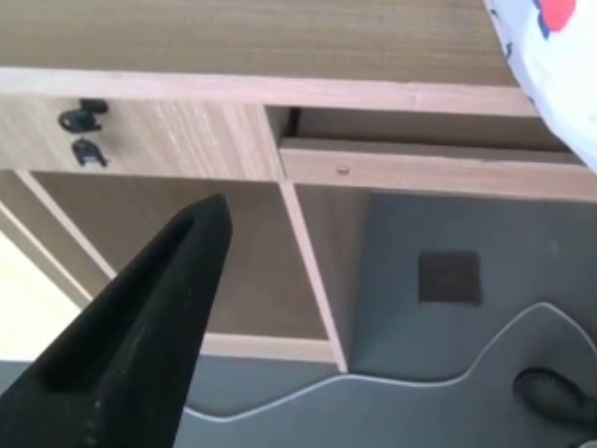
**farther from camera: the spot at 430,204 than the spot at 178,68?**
yes

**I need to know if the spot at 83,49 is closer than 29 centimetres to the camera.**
no

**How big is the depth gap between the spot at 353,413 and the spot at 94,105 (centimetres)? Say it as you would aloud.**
forty-seven centimetres

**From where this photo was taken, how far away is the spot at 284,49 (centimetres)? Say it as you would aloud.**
forty-eight centimetres

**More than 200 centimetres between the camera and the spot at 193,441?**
no

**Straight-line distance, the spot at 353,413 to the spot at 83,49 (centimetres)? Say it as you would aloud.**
seventy-two centimetres

